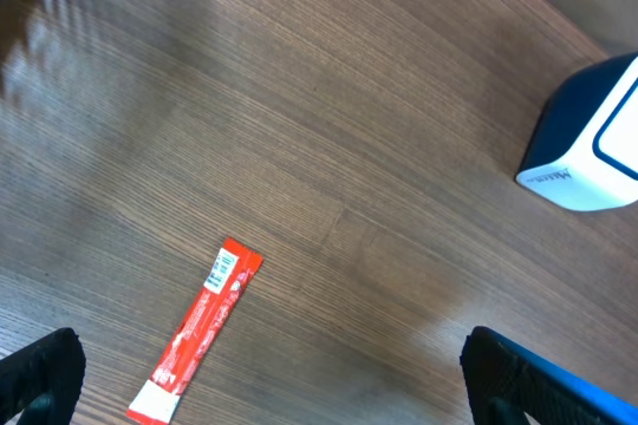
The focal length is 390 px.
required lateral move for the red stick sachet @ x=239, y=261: Left.
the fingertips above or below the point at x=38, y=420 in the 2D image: Above.
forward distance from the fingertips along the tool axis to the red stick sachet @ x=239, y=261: 7.6 inches.
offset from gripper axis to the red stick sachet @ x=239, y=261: Left by 1.1 inches; down by 3.9 inches.
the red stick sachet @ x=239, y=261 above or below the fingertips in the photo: Above.
